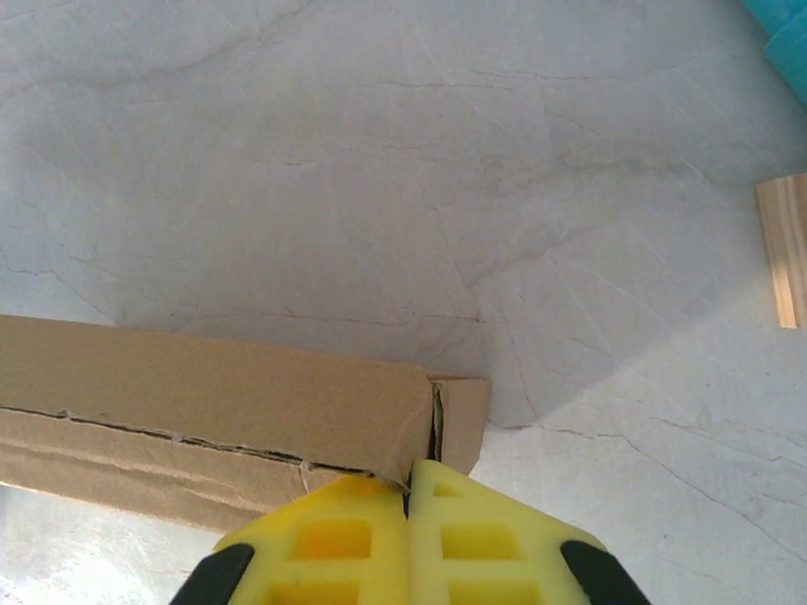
finger alignment to the small light wooden block near (783, 195) (inches; count left and down as positive): [-5.9, -1.0]
the small light wooden block near (783, 195) offset from fingertips along pointing direction (inches): 4.9
